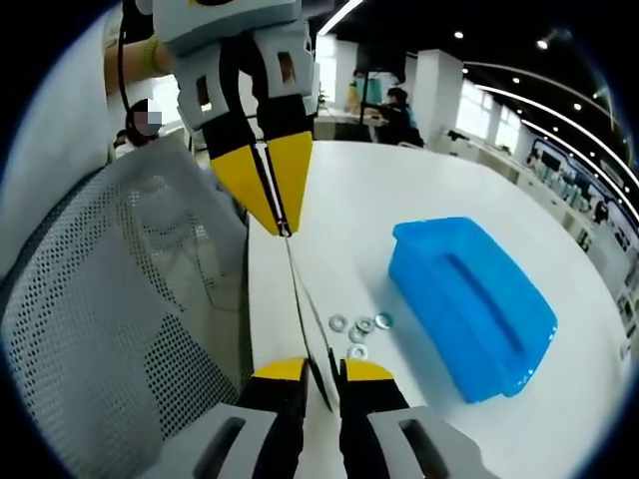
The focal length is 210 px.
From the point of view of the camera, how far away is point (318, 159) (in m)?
0.478

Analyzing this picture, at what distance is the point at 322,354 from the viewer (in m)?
0.142

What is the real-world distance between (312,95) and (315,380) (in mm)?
168

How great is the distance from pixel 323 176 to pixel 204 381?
380mm

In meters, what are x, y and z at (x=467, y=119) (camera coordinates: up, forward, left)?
(2.939, 3.007, -3.122)

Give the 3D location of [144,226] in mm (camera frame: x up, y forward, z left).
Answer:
(26, 135, 156)

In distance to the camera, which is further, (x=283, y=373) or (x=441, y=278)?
(x=441, y=278)

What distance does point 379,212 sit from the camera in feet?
0.977

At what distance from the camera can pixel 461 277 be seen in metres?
0.201

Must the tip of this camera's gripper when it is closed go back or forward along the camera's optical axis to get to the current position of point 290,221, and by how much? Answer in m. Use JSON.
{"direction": "back", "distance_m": 0.029}

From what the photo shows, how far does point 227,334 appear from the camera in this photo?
0.178 m

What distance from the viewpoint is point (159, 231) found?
0.488 ft

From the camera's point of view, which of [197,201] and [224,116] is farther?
[197,201]

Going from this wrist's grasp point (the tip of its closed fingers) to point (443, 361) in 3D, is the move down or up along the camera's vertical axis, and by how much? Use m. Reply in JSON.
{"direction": "down", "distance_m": 0.023}

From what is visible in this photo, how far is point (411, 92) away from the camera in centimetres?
287.9

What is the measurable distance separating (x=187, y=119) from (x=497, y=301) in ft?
0.977

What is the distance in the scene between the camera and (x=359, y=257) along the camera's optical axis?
0.222 m

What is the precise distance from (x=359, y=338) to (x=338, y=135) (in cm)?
255.3

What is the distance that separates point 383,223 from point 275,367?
0.237m

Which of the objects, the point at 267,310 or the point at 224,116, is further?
the point at 267,310

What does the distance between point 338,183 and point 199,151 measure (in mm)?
4074

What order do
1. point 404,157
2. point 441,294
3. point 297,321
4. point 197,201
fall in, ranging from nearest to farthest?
point 441,294, point 297,321, point 197,201, point 404,157

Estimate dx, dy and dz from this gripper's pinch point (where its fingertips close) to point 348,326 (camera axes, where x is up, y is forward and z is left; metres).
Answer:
(0.005, 0.036, -0.017)

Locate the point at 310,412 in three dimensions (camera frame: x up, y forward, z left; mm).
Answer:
(-102, 110, 8)

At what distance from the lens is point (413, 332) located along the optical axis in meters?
0.157

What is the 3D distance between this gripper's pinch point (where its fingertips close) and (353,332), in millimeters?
37

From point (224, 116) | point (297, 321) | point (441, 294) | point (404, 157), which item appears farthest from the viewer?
point (404, 157)
